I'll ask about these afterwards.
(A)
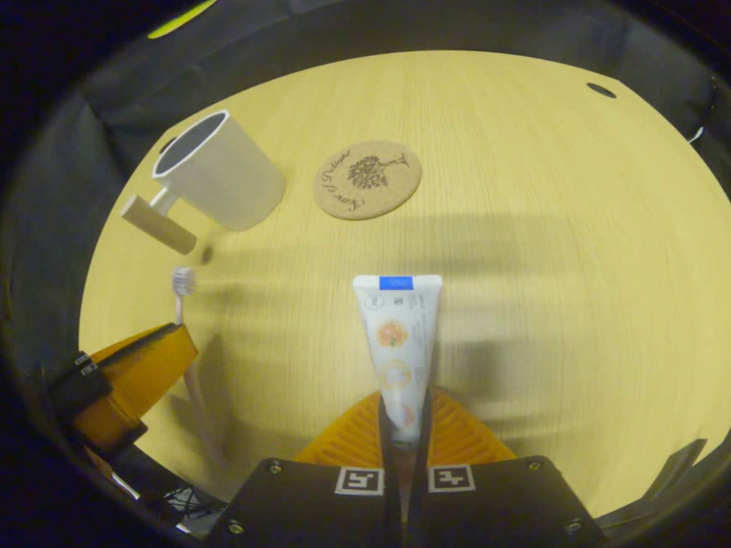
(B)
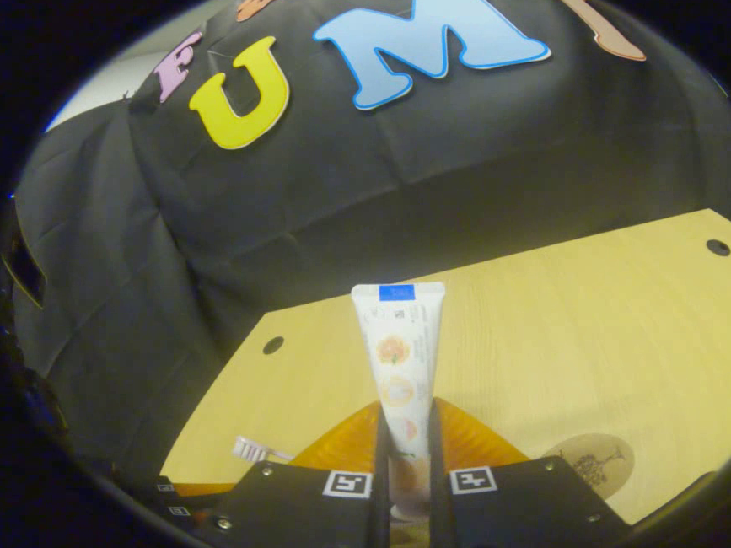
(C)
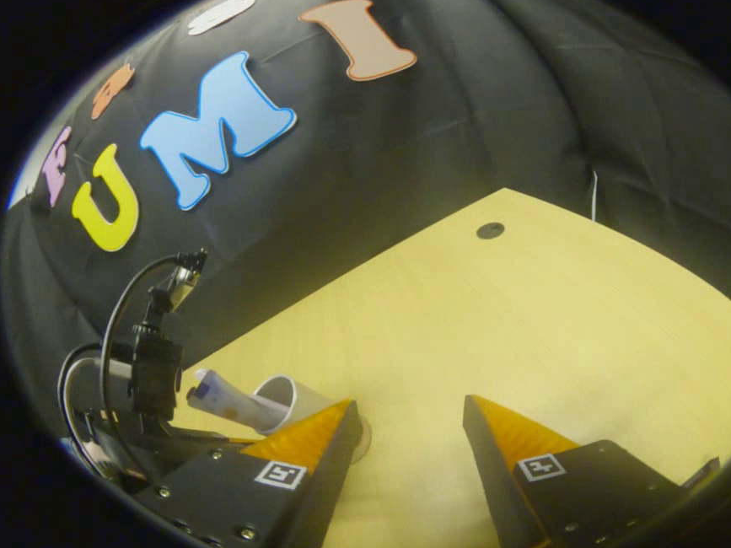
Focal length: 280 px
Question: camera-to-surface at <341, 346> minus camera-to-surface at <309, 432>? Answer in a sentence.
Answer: The extra depth of the surface at <341, 346> over the surface at <309, 432> is 31.2 centimetres.

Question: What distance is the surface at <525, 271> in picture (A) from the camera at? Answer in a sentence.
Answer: The range from the camera to the surface at <525, 271> in picture (A) is 15.2 centimetres.

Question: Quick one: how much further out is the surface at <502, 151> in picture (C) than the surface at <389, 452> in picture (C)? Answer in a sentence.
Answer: The offset in depth of the surface at <502, 151> in picture (C) relative to the surface at <389, 452> in picture (C) is 27.5 centimetres.

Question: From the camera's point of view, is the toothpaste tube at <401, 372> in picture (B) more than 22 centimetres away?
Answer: No.

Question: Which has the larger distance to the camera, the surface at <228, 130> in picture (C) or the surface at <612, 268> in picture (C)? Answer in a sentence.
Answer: Comparing the surface at <228, 130> in picture (C) with the surface at <612, 268> in picture (C), the object at greater depth is the surface at <228, 130> in picture (C).

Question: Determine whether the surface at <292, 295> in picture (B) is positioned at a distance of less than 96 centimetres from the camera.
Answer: Yes.

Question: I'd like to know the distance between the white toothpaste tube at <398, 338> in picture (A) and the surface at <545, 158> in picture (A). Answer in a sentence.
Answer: A straight line from the white toothpaste tube at <398, 338> in picture (A) to the surface at <545, 158> in picture (A) would be 21.1 centimetres long.

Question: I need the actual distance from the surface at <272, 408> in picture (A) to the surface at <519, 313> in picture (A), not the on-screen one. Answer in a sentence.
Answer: The surface at <519, 313> in picture (A) lies at a distance from the surface at <272, 408> in picture (A) of about 18.5 centimetres.

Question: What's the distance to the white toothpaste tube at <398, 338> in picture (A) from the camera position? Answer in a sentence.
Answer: Seen from the camera, the white toothpaste tube at <398, 338> in picture (A) lies at a depth of 12.5 centimetres.

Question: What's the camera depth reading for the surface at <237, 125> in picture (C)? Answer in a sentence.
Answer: Seen from the camera, the surface at <237, 125> in picture (C) lies at a depth of 43.3 centimetres.

